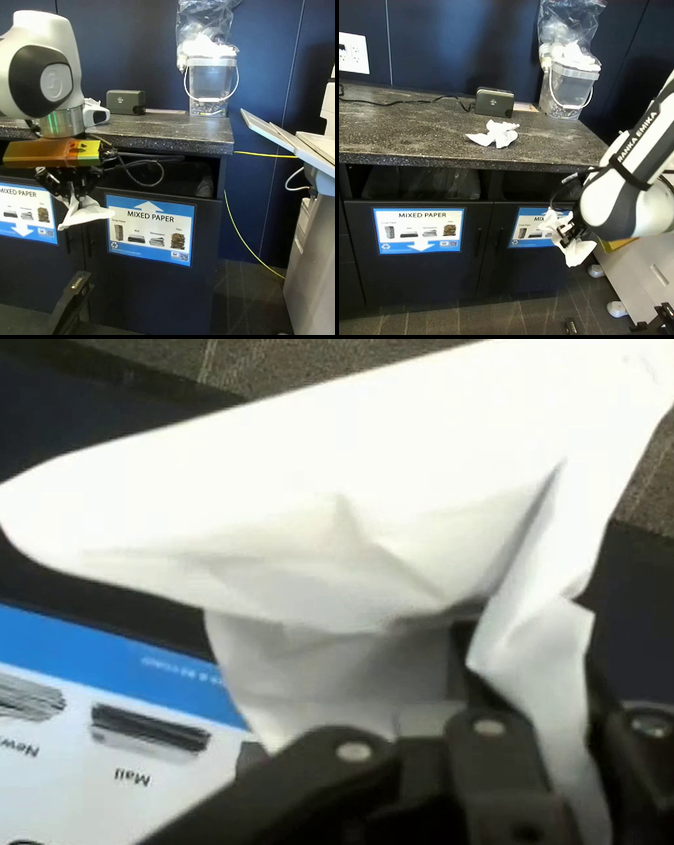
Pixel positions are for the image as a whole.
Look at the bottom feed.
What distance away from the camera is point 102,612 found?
1.777ft

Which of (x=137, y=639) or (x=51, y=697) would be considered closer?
(x=51, y=697)

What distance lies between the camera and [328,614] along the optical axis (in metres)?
0.16

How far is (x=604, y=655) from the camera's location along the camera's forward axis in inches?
27.95

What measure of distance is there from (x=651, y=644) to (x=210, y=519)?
26.15 inches

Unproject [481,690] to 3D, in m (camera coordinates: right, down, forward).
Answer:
(0.021, 0.015, 0.144)

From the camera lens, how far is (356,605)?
15.9cm

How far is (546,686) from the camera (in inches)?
5.63

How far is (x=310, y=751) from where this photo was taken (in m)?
0.12

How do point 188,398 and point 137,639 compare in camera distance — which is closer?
point 137,639

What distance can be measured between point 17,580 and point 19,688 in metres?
0.09

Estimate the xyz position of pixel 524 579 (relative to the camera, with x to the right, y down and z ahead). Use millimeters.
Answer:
(29, -2, 149)

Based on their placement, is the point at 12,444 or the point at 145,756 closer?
the point at 145,756

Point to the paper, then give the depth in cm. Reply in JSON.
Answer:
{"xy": [387, 478], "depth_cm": 14.6}

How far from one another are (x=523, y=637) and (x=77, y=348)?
817 mm

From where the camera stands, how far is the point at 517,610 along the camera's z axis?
5.76 inches

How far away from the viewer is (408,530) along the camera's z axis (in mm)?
150
